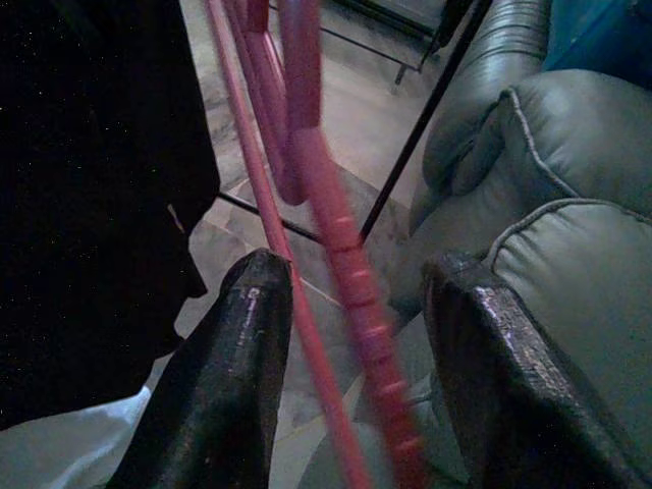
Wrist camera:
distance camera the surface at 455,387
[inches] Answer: Roughly 3.2 in from the viewpoint.
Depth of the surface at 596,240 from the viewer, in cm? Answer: About 29.7 cm.
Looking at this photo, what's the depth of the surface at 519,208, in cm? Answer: Around 37.6 cm.
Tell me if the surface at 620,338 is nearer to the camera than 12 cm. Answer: no
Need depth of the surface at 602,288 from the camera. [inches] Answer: I'd estimate 10.8 in.
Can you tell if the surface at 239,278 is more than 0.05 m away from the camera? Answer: yes
